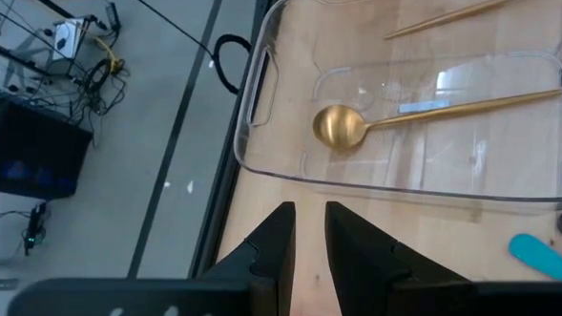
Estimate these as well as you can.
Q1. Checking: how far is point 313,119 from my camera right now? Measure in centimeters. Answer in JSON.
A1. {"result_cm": 35.3}

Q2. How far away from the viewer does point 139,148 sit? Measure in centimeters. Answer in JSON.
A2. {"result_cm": 182.1}

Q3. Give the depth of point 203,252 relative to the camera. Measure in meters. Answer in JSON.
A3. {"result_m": 0.346}

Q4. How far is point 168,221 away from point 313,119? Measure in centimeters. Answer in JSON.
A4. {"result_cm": 137.7}

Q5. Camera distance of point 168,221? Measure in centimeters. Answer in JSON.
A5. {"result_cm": 153.9}

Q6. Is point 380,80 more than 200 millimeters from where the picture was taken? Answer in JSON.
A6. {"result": true}

